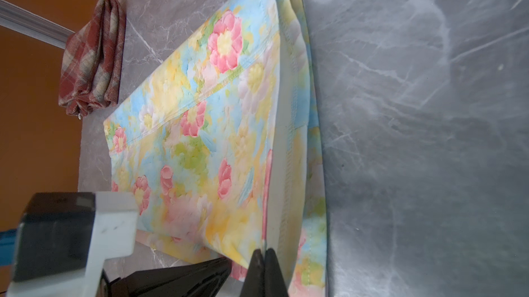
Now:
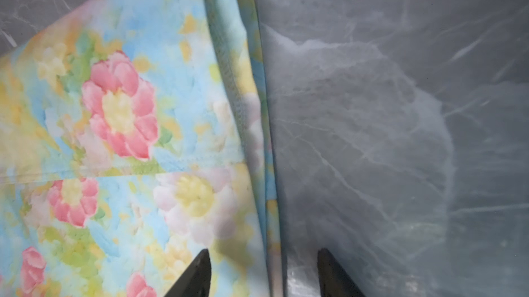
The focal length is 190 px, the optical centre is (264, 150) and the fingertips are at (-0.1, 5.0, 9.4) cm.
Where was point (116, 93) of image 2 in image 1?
[224, 32]
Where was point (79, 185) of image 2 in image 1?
[195, 109]
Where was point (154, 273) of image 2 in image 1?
[231, 154]
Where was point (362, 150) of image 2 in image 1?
[377, 43]
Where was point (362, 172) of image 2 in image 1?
[379, 57]
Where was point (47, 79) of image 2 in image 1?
[192, 45]
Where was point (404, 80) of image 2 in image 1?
out of view
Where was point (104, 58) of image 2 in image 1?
[220, 18]
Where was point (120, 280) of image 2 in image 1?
[216, 167]
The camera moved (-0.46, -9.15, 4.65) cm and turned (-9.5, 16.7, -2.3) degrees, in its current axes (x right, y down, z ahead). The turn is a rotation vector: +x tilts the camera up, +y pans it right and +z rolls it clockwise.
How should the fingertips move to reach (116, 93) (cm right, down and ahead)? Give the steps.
Same point in image 1: (224, 32)
Lens distortion: small, but non-square pixels can throw off triangulation
Depth ≈ 9.5 cm
Right of the camera ≈ -7.4 cm
Down from the camera ≈ -2.7 cm
From the fingertips = (right, down, depth) − fingertips = (-7.4, -2.7, 9.5) − (-0.1, 5.0, 9.4) = (-7.3, -7.7, 0.1) cm
Between the fingers? no
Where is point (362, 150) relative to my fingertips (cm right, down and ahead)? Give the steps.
Same point in image 1: (377, 43)
Lens distortion: small
With the camera's turn undone = (377, 43) rotated by (9.5, -16.7, 2.3) degrees = (324, 18)
Shift in y = 18 − 150 = -132 px
Pixels from centre = 18 − 150 = -132 px
Depth = (focal length × move down − pixels from centre × move ahead) ÷ shift = (190 × (-9.15) − (-132) × 4.65) ÷ (-132) = (-1738.5 − (-613.8)) ÷ (-132) = -1124.7 ÷ (-132) = 8.5 cm
Right of the camera = (x − centre x) × depth ÷ focal length = (362 − 264) × 8.5 ÷ 190 = 4.4 cm
Down from the camera = (y − centre y) × depth ÷ focal length = (150 − 150) × 8.5 ÷ 190 = 0.0 cm
From the fingertips = (right, down, depth) − fingertips = (4.4, 0.0, 8.5) − (-0.1, 5.0, 9.4) = (4.5, -5.0, -0.9) cm
Between the fingers? no
